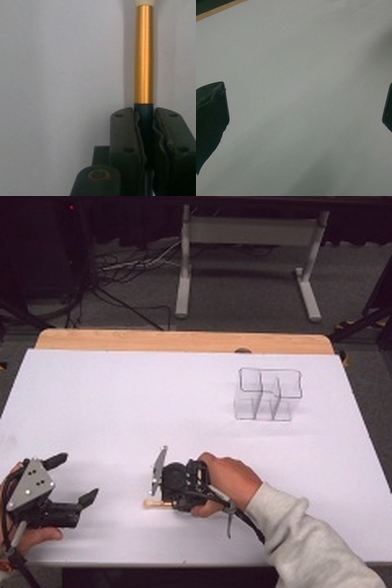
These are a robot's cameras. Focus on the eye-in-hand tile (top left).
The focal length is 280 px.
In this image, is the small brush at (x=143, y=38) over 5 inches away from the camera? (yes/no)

No

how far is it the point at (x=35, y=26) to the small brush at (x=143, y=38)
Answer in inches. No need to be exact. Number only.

2

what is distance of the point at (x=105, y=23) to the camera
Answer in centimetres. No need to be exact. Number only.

11

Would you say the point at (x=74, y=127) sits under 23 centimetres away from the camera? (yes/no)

Yes

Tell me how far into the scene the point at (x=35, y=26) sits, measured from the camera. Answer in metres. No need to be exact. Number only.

0.12

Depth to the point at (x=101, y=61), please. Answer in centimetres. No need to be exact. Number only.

11

